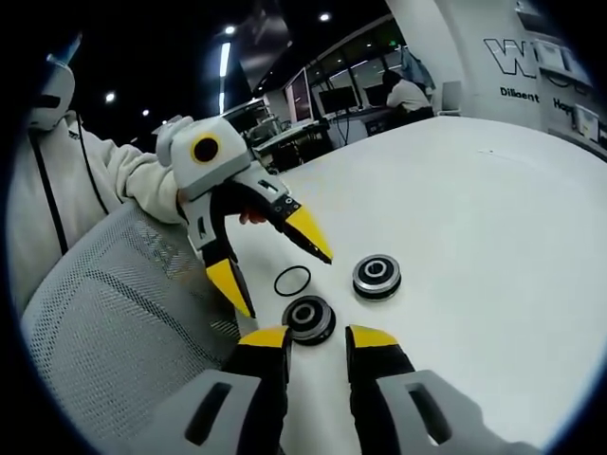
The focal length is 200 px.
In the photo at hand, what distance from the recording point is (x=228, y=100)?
389.9 centimetres

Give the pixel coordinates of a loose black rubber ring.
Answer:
(291, 281)

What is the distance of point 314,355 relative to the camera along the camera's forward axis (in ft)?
0.449

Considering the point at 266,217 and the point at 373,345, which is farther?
the point at 266,217

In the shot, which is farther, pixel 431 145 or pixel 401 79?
pixel 401 79

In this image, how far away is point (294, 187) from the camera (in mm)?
478

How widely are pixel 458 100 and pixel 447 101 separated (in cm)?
19.4

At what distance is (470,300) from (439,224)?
0.108 meters

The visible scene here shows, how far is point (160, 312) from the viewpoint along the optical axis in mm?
147

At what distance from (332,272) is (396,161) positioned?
1.086 feet

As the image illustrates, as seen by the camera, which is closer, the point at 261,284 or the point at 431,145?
the point at 261,284

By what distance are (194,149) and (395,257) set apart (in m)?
0.214

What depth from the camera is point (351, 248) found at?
0.227 m

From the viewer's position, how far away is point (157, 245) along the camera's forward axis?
0.695 ft

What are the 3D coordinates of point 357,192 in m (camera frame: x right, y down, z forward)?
(0.079, -0.070, 0.337)

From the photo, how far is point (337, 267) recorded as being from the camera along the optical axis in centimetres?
21.1

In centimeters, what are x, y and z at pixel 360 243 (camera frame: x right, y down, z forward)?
(5.8, 1.1, 22.9)

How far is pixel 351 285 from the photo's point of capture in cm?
18.4
